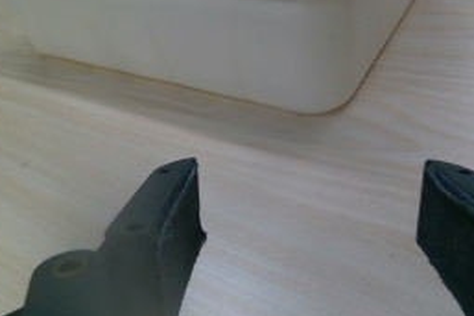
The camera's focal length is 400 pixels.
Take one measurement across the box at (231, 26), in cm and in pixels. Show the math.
Actual span: about 26.9 cm
Edges: (23, 26), (395, 26)
Span in the image = 395 - 23 = 372 px
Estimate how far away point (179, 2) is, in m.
0.201
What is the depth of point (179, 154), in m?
0.219
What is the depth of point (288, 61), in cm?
19.6
